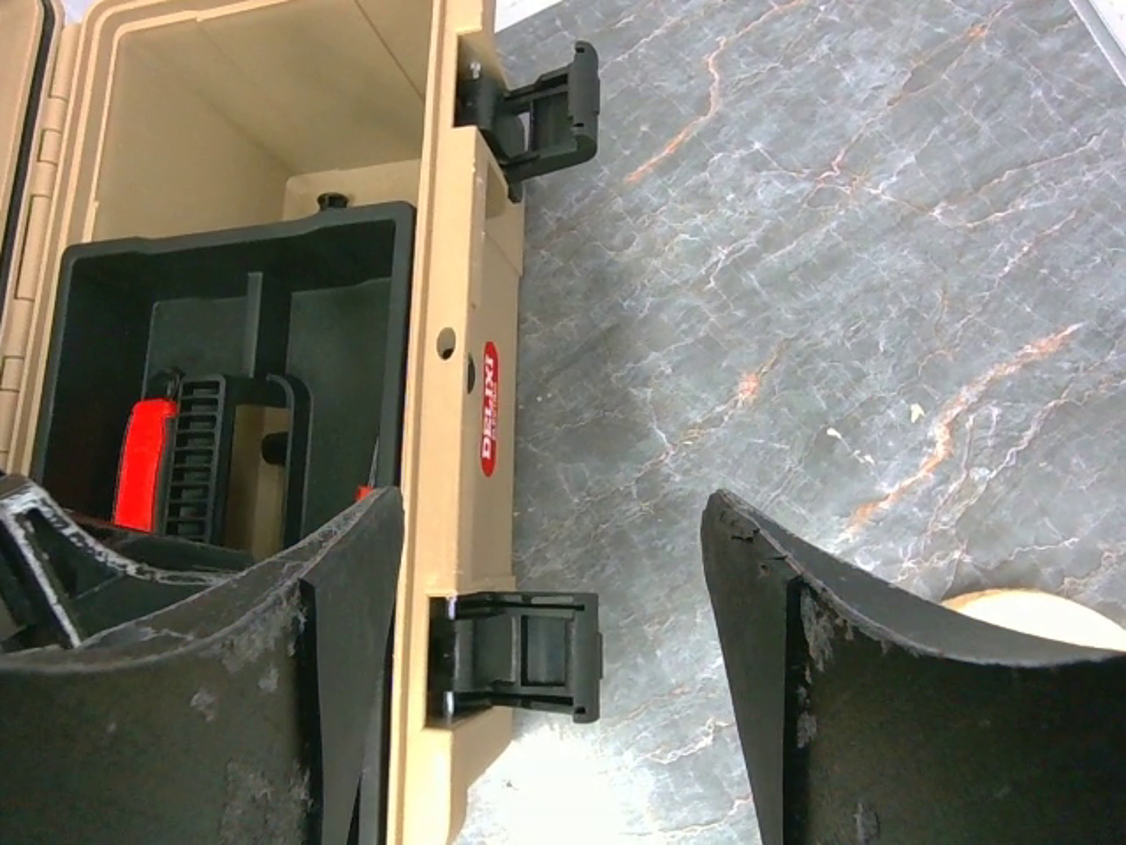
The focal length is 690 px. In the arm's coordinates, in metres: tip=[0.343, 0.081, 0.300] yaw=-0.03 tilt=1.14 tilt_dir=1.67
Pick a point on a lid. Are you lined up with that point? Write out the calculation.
Lid: pixel (29, 36)
Where the gripper would land, going straight down: (683, 560)
Error right in the picture ≈ -0.317 m
Error up in the picture ≈ 0.279 m
Picture right, in the arm's axes = (cos(yaw), sin(yaw)) = (cos(-0.03), sin(-0.03)) = (1.000, -0.030)
Picture up, in the arm's axes = (-sin(yaw), cos(yaw)) = (0.030, 1.000)
Move = error right × picture right + error up × picture up = -0.317 × (1.000, -0.030) + 0.279 × (0.030, 1.000) = (-0.309, 0.289) m
Goal = tip + move = (0.343, 0.081) + (-0.309, 0.289) = (0.034, 0.370) m
Distance to move = √((-0.309)² + 0.289²) = 0.423 m
Lined up (within 0.02 m)? 0.423 ≥ 0.02, so no
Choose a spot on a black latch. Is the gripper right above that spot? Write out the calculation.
Black latch: pixel (505, 650)
Where the gripper would land, going straight down: (683, 560)
Error right in the picture ≈ -0.068 m
Error up in the picture ≈ -0.043 m
Picture right, in the arm's axes = (cos(yaw), sin(yaw)) = (cos(-0.03), sin(-0.03)) = (1.000, -0.030)
Picture up, in the arm's axes = (-sin(yaw), cos(yaw)) = (0.030, 1.000)
Move = error right × picture right + error up × picture up = -0.068 × (1.000, -0.030) + (-0.043) × (0.030, 1.000) = (-0.069, -0.041) m
Goal = tip + move = (0.343, 0.081) + (-0.069, -0.041) = (0.274, 0.040) m
Distance to move = √((-0.069)² + (-0.041)²) = 0.080 m
Lined up (within 0.02 m)? 0.080 ≥ 0.02, so no
